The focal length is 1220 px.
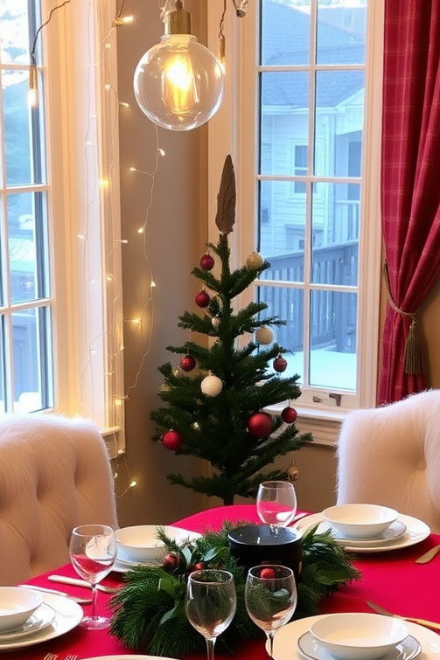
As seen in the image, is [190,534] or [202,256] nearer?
[190,534]

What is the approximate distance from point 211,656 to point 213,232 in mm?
2848

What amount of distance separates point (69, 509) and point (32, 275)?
4.26ft

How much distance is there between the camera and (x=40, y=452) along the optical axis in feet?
9.12

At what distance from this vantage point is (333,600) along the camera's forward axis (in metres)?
2.22

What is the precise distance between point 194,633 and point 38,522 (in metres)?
0.86

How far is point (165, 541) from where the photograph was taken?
7.15 feet

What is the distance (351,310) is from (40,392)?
1.17 m

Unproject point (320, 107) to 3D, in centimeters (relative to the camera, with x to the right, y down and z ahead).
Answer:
(36, -79, 438)

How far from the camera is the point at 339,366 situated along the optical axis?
4.45 metres

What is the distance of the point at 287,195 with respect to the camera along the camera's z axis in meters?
4.49

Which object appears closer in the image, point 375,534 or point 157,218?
point 375,534

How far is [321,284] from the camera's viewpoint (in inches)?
175

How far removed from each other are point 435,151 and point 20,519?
1.96 meters

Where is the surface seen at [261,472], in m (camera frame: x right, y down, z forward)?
(0.15, 0.51, 4.33)

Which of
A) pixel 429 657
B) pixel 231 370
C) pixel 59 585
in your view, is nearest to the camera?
pixel 429 657

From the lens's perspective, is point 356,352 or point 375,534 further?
point 356,352

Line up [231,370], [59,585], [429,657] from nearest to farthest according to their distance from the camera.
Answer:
[429,657]
[59,585]
[231,370]

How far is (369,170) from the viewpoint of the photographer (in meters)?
4.22

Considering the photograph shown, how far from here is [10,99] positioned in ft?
12.4

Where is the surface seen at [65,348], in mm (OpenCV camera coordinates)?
(-519, 63, 4092)

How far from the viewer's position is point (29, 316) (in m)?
3.95

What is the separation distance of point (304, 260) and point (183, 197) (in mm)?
496
